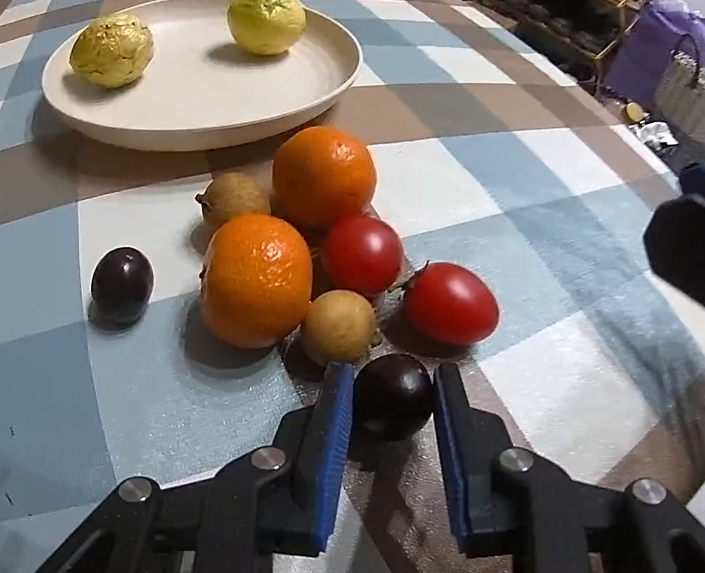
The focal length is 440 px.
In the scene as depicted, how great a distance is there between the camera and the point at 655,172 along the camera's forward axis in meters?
0.331

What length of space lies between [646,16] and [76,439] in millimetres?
1782

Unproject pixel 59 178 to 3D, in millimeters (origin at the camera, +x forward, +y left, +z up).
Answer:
(199, 164, 56)

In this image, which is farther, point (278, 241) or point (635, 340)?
point (635, 340)

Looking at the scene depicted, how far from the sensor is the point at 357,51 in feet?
0.894

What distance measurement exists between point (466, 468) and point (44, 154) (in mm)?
270

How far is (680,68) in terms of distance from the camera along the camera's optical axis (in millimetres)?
843

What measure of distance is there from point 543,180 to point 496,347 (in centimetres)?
14.9

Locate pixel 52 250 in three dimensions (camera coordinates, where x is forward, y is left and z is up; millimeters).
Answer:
(173, 143, 15)

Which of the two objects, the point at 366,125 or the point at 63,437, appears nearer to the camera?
the point at 63,437

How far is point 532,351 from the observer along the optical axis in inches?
7.40

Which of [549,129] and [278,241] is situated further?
[549,129]

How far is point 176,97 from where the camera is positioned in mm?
253

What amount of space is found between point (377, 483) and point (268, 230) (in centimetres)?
9.5

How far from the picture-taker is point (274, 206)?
0.206 metres

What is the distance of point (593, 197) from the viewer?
0.910 feet

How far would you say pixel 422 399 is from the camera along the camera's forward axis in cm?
12.2

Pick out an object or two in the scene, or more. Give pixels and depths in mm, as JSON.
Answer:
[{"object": "cream plate", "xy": [204, 130], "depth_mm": 192}, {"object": "dark plum", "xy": [394, 397], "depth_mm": 122}]
